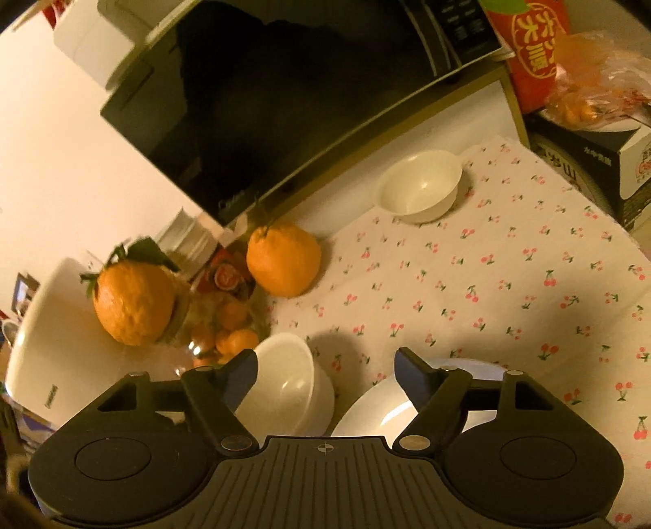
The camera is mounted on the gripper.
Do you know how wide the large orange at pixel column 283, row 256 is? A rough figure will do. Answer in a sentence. The width across the large orange at pixel column 283, row 256 works out to 92 millimeters.
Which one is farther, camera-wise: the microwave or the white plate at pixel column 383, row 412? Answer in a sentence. Depth comparison of the microwave and the white plate at pixel column 383, row 412: the farther is the microwave.
